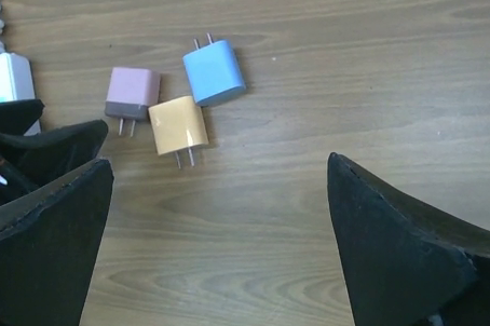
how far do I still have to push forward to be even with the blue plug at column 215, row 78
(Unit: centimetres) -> Around 16.2 centimeters to go.
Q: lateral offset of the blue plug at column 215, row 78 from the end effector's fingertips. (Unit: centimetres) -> Looks like 0.8 centimeters to the left.
